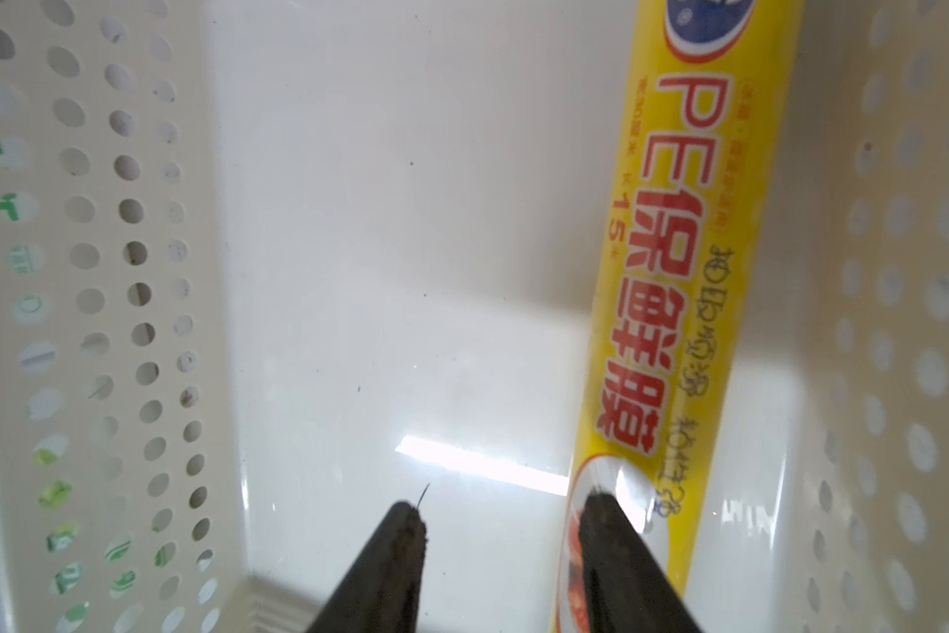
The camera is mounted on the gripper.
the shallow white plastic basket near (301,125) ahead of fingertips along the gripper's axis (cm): 11
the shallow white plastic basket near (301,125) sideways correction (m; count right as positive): -0.08
